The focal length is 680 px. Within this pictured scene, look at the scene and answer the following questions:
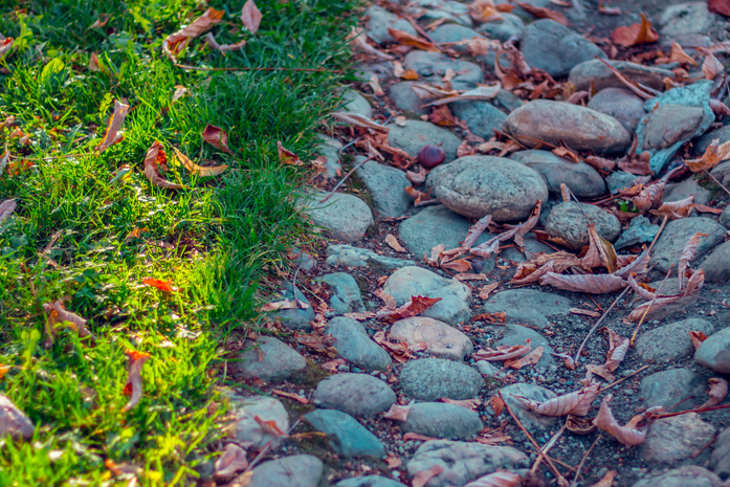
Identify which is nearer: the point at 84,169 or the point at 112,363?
the point at 112,363

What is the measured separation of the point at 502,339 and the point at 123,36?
6.99ft

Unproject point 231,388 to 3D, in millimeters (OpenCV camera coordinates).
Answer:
(-383, 418, 1969)

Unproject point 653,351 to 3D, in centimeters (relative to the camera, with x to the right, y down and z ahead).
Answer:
(96, 36, 221)

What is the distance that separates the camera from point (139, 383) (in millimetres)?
1851

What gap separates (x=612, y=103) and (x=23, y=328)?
8.94ft

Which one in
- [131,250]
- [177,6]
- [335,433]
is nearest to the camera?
[335,433]

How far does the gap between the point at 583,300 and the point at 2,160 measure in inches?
87.7

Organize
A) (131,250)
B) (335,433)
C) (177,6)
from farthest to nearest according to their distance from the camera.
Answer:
1. (177,6)
2. (131,250)
3. (335,433)

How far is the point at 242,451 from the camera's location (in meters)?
1.77

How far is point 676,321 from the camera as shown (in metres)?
2.32

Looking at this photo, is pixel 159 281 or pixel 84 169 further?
pixel 84 169

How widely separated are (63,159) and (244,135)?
0.68 meters

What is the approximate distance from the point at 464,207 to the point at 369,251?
1.44 ft

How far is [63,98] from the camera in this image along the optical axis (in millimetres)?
2912

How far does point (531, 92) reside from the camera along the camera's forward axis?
3.52 meters

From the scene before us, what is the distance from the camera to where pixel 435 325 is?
2.34m

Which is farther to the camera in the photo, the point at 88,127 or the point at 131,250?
the point at 88,127

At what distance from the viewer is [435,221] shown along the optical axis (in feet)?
9.39

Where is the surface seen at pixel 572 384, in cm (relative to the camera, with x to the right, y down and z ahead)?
(69, 47, 221)

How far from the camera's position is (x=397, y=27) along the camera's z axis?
152 inches

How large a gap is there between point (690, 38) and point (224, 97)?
262cm

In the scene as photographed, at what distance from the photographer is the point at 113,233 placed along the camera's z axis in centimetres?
240
